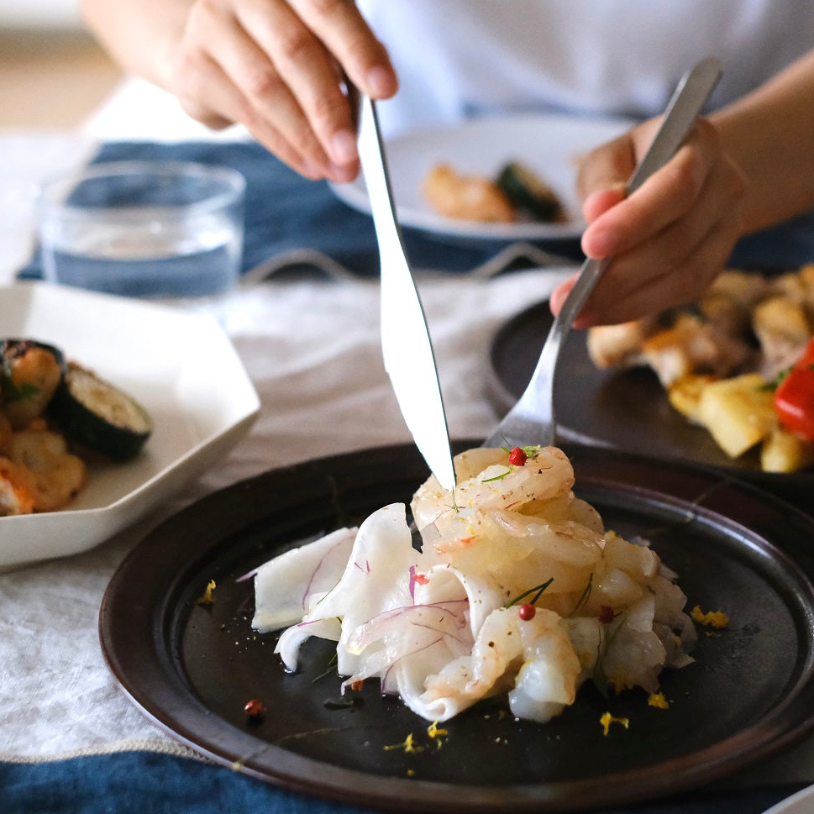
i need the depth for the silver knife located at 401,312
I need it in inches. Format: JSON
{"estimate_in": 22.2}
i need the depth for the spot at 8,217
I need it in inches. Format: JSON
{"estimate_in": 34.1}
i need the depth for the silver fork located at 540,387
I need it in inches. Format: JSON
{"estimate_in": 24.3}
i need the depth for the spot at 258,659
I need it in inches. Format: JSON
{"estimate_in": 20.7}
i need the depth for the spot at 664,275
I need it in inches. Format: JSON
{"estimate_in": 25.7}
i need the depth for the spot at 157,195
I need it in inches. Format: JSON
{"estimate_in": 33.1}
